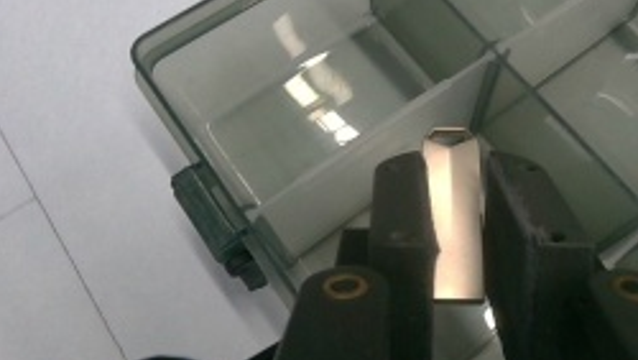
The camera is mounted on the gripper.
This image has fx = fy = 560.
Need depth of the spot at pixel 259,34 from the camera. Report lengths in centimeters.
14.7 centimeters
Need to know if the spot at pixel 156,220 is further from the camera than the spot at pixel 547,328. Answer yes or no.
Yes
Quick one: depth of the spot at pixel 149,151? Report lengths in centimeters.
16.5 centimeters
How much distance separates the camera from the spot at pixel 82,136? Report lengths in centimeters.
16.9 centimeters
What's the depth of the spot at pixel 31,338 in this frame? Report lengths in centimeters.
15.1 centimeters
